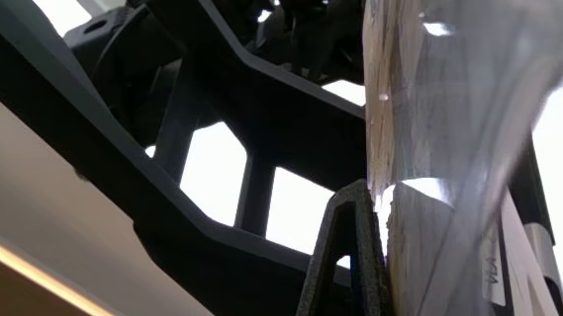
Under 0.49 m from the camera, the surface at column 219, row 76? Yes or no?
=> Yes.
When you look at this photo, can you tell me which of the two, the surface at column 554, row 163 or the surface at column 171, row 0, is positioned farther away from the camera that took it?
=> surface at column 554, row 163
Report the point-to-point distance between the surface at column 40, row 110 and the surface at column 554, row 163. Give it in m.
=> 1.674
Depth reading at the surface at column 40, row 110? Give it in m.
=> 0.149
I'm wondering how far the surface at column 28, row 253 is from the surface at column 219, row 76. Give it in m.
=> 1.276
At what distance from the camera does the surface at column 148, row 190 appear? Give it in m.
=> 0.169
distance camera the surface at column 219, row 44
Give it in m.
=> 0.230
At what distance from the camera does the surface at column 28, row 253 appear? Give it in m.
=> 1.383
